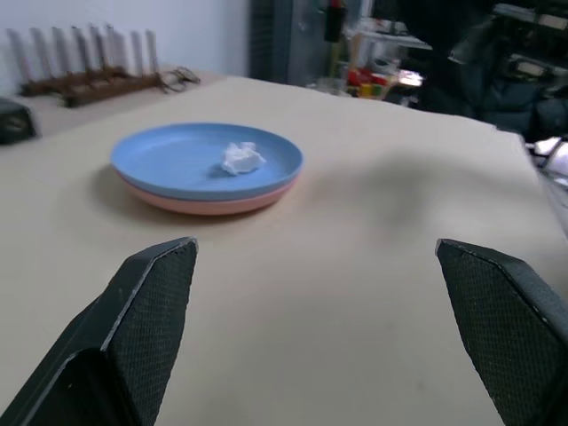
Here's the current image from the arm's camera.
The Euclidean distance from the surface at 542,348 to the surface at 28,133 measures 53.5cm.
The estimated depth of the surface at 150,373 from the camera is 6.9cm.
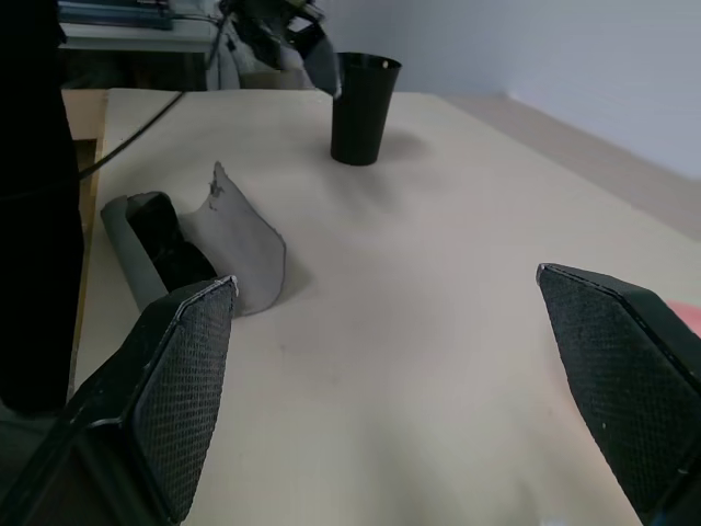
The Euclidean distance from the surface at 403,427 to the surface at 631,381 measures 19.1cm.
The estimated depth of the surface at 184,323 from the camera is 7.2cm.
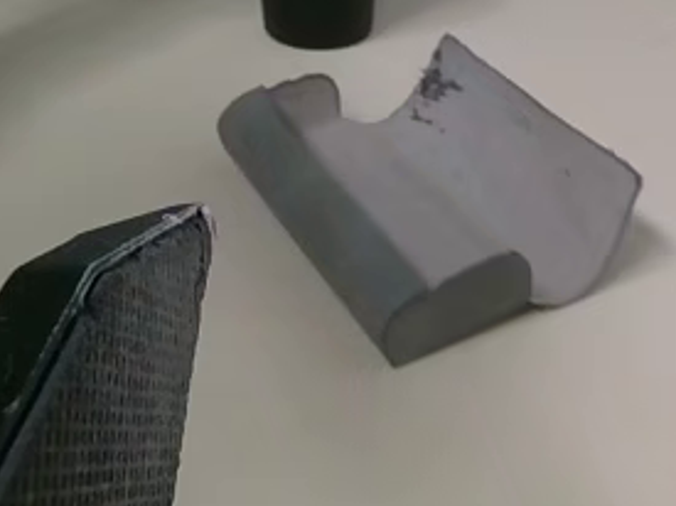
The Euclidean distance from the surface at 367,315 to the surface at 623,423 measures 8.8cm.
The estimated depth of the surface at 519,463 from the camera is 28.6cm.
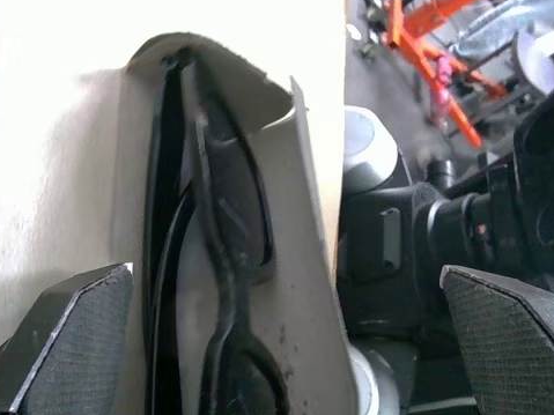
The Euclidean distance from the surface at 39,71 to the surface at 242,26 measures 9.6cm.
The estimated depth of the surface at 146,260 from the camera is 11.9cm.
